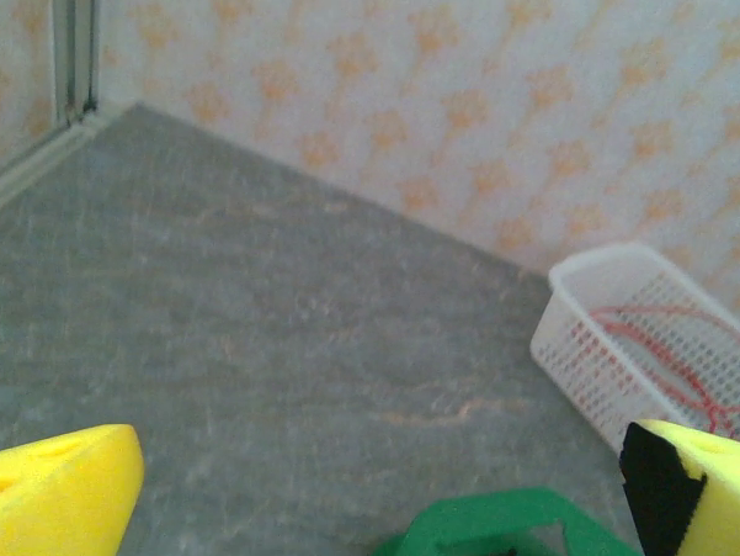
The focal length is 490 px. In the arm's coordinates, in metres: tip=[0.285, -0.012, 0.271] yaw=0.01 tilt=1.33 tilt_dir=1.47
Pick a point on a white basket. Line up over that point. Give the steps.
White basket: pixel (615, 380)
Where the gripper would land: below the image
Gap right in the image: about 0.318 m
Gap up in the image: about 0.225 m
Image right, in the arm's axes = (cos(yaw), sin(yaw)) = (cos(0.01), sin(0.01)) = (1.000, 0.010)
Image up, in the arm's axes = (-sin(yaw), cos(yaw)) = (-0.010, 1.000)
Move = gap right * image right + gap up * image up = 0.318 * (1.000, 0.010) + 0.225 * (-0.010, 1.000) = (0.316, 0.228) m
Goal = tip + move = (0.285, -0.012) + (0.316, 0.228) = (0.601, 0.216) m
Length of the move = sqrt(0.316^2 + 0.228^2) = 0.390 m
Already lined up (within 0.02 m)? 0.390 >= 0.02, so no
